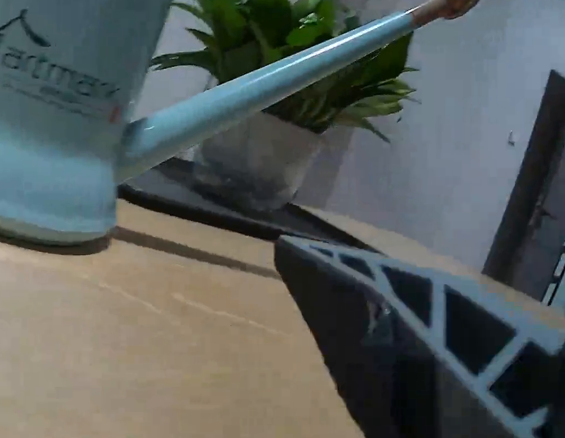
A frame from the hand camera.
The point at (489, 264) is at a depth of 4.17 m.
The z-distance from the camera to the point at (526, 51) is 3.72 m.
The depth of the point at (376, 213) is 2.82 m.
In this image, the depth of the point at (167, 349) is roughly 0.25 m.
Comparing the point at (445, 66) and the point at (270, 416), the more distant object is the point at (445, 66).
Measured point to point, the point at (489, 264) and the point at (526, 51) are 1.48 m apart.
